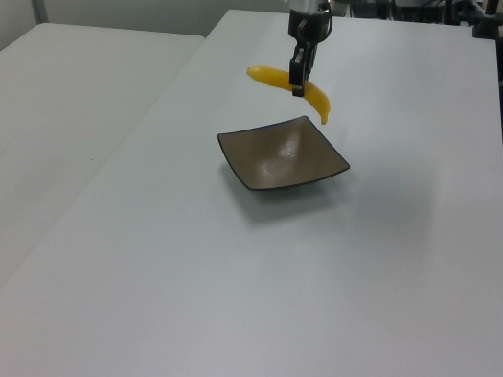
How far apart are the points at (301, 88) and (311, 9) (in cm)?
16.9
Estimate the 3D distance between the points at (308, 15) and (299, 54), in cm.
8.0
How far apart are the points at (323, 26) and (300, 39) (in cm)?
4.8
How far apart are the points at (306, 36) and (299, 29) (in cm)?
1.9
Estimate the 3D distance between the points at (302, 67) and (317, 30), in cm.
7.4
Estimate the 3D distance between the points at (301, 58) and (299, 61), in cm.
1.0
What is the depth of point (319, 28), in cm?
109.7
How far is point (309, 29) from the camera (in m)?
1.096
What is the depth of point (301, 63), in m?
1.107
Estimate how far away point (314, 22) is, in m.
1.089
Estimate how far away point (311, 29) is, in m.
1.096
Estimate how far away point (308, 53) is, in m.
1.135
